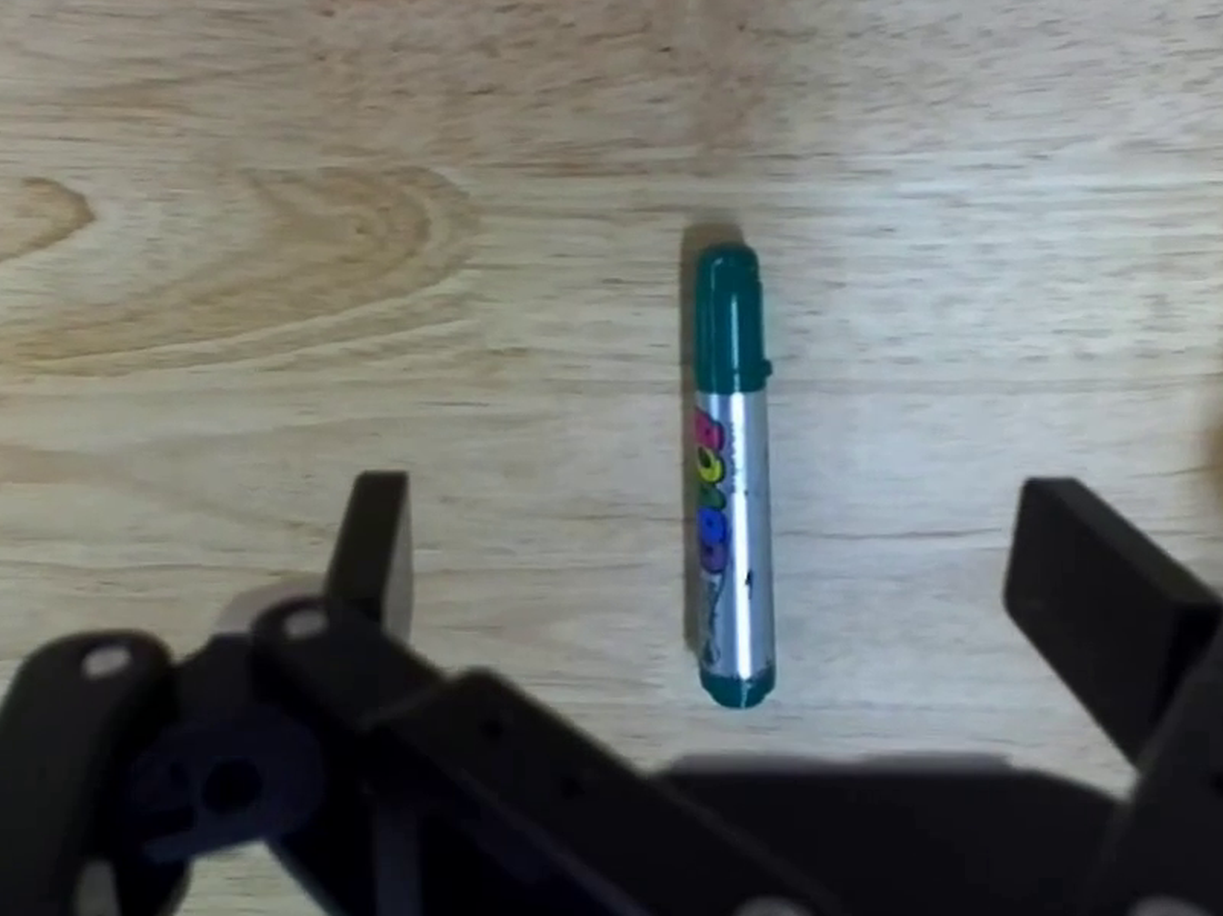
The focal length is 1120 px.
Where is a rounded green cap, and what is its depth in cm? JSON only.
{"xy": [727, 303], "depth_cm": 25.8}
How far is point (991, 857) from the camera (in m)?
0.086
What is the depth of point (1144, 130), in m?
0.253
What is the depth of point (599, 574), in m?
0.298
